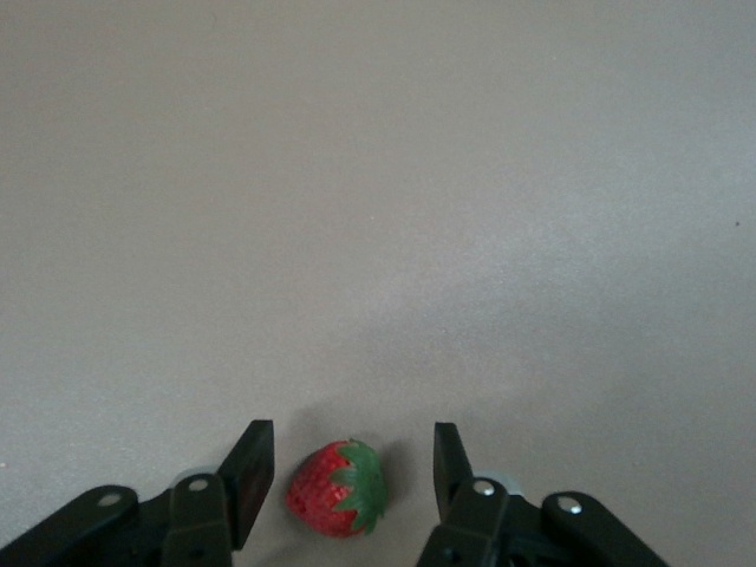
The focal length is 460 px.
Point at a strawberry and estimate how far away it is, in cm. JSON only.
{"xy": [337, 490], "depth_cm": 14.6}
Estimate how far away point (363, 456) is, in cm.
15.4
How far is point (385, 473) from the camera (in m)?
0.176
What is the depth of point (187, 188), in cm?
19.6
